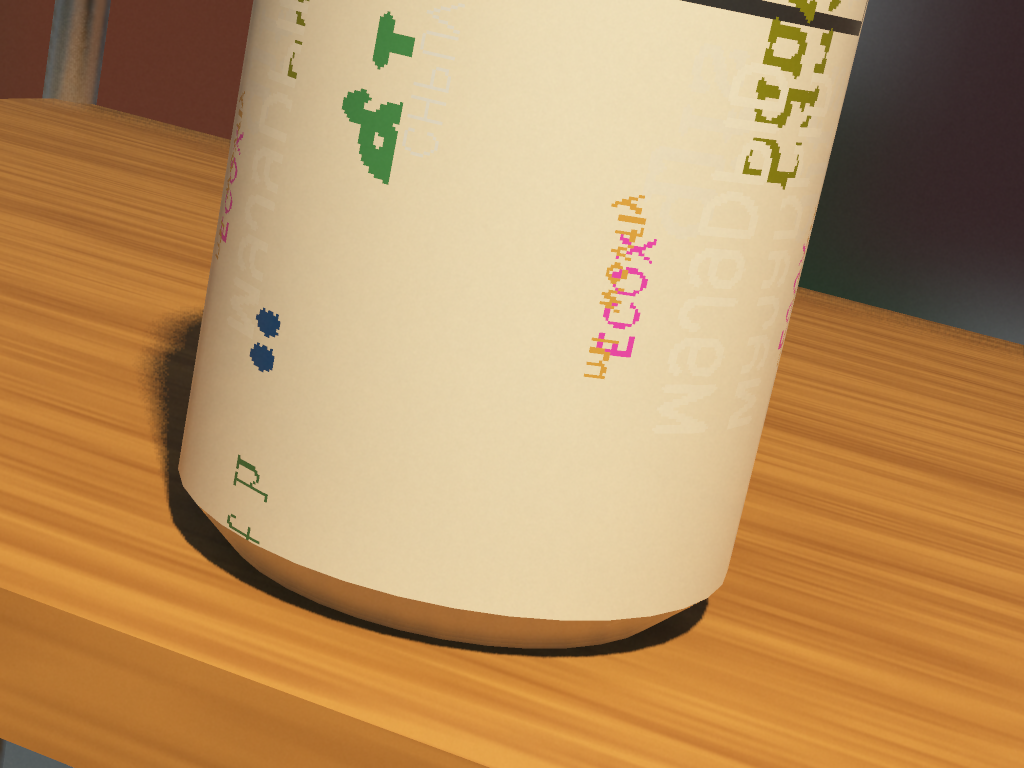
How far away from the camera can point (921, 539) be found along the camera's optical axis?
0.248 metres

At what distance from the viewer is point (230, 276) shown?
179 mm

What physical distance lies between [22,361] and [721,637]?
111mm

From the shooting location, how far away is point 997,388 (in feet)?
1.220

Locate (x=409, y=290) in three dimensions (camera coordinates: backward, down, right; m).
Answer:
(-0.164, -0.009, -0.010)

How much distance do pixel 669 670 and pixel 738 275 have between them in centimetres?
4.3

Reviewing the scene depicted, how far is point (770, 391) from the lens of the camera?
18.9 centimetres

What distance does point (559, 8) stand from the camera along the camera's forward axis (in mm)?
156

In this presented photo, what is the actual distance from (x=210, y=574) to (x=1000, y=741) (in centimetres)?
8.6

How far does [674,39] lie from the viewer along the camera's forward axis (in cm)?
15.8

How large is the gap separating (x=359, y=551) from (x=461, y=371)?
2.1 cm

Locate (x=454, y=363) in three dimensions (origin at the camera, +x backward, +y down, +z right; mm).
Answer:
(-164, -2, -6)

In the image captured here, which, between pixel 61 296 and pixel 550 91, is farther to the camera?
pixel 61 296

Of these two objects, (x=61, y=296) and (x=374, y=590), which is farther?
(x=61, y=296)

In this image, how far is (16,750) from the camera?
7.634ft

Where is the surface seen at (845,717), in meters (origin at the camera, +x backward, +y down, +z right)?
(-0.179, 0.035, 0.035)

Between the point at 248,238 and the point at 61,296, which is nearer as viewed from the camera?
the point at 248,238

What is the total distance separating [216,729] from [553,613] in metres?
0.035

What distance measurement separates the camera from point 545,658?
0.178 m

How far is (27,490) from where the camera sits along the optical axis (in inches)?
7.67

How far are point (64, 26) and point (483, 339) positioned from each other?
0.386 m
